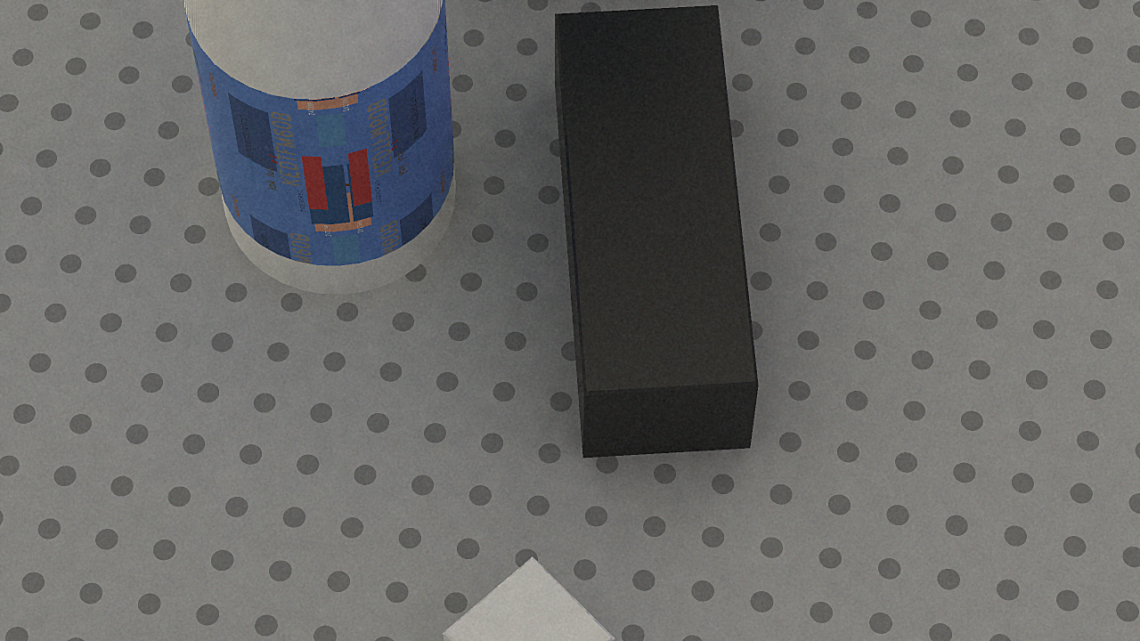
**Compare the depth of point <191, 73> and point <391, 39>; which is closer to the camera?
A. point <391, 39>
B. point <191, 73>**
A

**Camera-to-block @ <654, 233> range?
A. 119.2 centimeters
B. 72.9 centimeters**
B

**Find the depth of point <588, 122>.
A. 247.8 centimeters
B. 74.4 centimeters
C. 40.8 centimeters
D. 135.8 centimeters**
B

**From where this photo was taken, how far away is point <614, 553>?
A. 72.9 centimeters
B. 47.6 centimeters**
A

**Find the distance between point <631, 438> and the camera.
A. 37.6 centimeters
B. 73.2 centimeters**
B

**Point <456, 9>: more than 200 centimeters from the lens or not?
A. No
B. Yes**
A

**What's the depth of point <763, 636> in this frame?
A. 71.9 centimeters
B. 133.0 centimeters
C. 38.9 centimeters**
A

